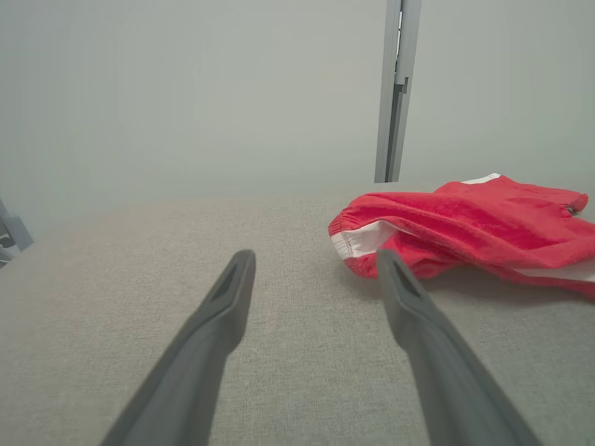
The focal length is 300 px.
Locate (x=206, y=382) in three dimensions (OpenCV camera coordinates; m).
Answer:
(-0.020, 0.035, 0.066)

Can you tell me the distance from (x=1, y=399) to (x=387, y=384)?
0.260 metres

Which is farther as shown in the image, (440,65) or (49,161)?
(49,161)

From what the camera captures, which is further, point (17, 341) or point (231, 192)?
point (231, 192)

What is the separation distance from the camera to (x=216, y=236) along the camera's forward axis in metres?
0.357

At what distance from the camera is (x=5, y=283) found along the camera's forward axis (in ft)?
1.080

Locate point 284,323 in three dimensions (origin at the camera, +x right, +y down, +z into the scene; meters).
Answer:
(-0.010, 0.078, 0.233)

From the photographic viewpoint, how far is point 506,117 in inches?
28.51

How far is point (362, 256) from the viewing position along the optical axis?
0.761 feet

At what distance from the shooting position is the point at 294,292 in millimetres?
262

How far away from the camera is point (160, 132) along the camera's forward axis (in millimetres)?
718

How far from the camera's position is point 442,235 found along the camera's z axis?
8.70 inches

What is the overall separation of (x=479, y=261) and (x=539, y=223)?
0.094m

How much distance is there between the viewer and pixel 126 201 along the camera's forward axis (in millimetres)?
790

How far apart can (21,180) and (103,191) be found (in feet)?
0.612

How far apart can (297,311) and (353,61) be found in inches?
24.00

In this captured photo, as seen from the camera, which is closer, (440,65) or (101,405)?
(101,405)
